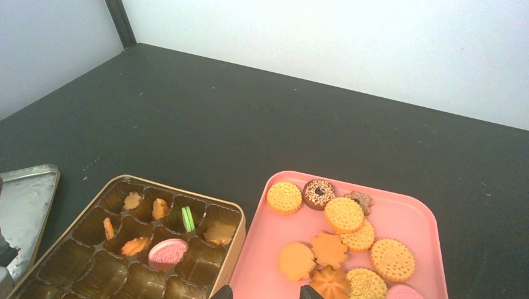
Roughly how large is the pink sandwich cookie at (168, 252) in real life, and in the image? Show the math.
Physical size ~ 4.1 cm
Opposite edges: (151, 267), (183, 240)
Size in the image = sqrt((183 - 151)**2 + (267 - 240)**2) = 42 px
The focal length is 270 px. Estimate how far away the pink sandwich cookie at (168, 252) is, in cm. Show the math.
Depth = focal length * physical size / size in the image = 270 * 4.1 / 42 = 26.4 cm
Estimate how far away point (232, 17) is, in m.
0.59
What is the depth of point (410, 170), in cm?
40.4
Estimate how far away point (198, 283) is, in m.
0.29
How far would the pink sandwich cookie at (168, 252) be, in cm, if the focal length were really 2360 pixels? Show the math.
Depth = focal length * physical size / size in the image = 2360 * 4.1 / 42 = 230.4 cm
